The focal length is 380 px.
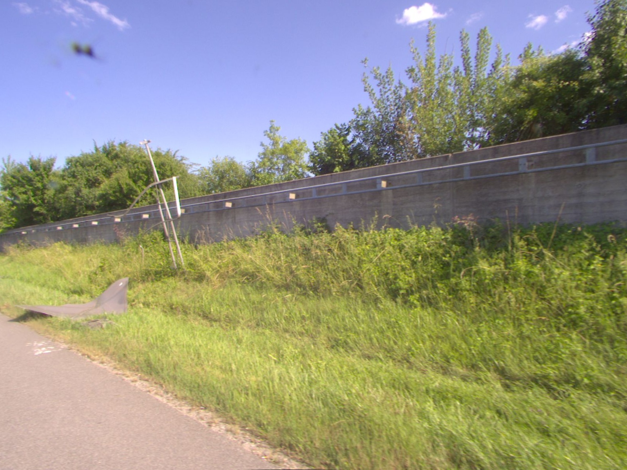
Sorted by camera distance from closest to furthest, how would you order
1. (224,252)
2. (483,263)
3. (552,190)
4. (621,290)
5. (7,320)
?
(621,290), (483,263), (552,190), (7,320), (224,252)

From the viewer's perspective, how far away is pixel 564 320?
15.5 feet

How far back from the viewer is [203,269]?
31.3ft

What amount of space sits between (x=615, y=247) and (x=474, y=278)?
67.3 inches

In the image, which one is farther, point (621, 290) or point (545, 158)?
point (545, 158)

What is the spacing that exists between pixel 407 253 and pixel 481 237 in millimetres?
1242

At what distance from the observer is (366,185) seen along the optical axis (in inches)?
325

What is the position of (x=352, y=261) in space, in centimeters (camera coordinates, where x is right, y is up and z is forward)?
(72, -48, 725)

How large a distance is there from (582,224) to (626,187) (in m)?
0.70

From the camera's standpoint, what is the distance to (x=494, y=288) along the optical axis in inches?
215

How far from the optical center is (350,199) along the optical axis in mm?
8541

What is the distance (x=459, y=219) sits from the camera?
6498mm

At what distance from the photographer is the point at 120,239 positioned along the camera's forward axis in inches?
550

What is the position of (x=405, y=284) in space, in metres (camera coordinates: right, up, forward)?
(1.47, -0.76, 6.28)

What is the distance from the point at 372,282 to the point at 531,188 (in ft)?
9.45

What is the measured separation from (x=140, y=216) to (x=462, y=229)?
12.5 metres

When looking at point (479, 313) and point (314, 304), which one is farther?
point (314, 304)

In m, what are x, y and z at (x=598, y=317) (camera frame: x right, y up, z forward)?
(3.23, -0.90, 4.55)

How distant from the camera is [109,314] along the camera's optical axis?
24.2 feet

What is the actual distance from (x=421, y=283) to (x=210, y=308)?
424cm

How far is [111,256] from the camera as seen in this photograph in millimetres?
13198

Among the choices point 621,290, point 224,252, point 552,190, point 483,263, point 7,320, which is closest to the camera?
point 621,290

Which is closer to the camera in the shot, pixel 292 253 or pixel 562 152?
pixel 562 152
